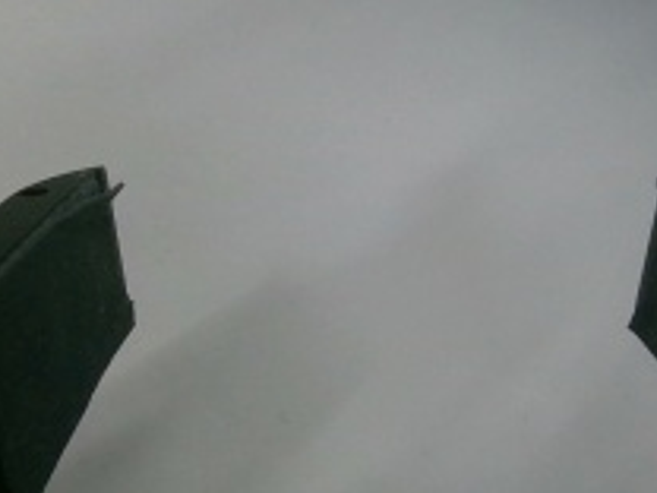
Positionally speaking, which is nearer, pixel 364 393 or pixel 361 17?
pixel 364 393

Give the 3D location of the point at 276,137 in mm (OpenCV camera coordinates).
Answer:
(-12, -24, 154)

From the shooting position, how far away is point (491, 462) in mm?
132

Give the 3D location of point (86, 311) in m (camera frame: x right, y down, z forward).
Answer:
(-0.032, 0.009, 0.090)

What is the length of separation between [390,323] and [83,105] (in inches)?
3.14

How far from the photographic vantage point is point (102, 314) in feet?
0.31

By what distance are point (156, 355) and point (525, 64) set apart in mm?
117

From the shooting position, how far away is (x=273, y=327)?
13.6cm

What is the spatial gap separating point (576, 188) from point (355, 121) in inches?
2.18

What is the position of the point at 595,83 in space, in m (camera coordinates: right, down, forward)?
(0.070, -0.042, 0.179)

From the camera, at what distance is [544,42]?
182mm

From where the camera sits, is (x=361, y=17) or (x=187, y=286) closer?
(x=187, y=286)

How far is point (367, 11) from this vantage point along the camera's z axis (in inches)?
6.88

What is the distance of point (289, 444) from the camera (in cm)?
12.7

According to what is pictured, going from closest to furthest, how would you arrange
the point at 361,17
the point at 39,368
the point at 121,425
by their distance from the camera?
the point at 39,368, the point at 121,425, the point at 361,17

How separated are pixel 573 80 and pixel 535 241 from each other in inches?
1.99

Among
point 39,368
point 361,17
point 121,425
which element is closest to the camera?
point 39,368

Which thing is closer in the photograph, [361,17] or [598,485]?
[598,485]

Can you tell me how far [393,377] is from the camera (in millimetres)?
136

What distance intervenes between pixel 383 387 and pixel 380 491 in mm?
20

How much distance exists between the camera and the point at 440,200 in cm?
15.5

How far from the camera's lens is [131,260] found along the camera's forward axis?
0.447 ft

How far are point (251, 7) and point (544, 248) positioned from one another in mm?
90
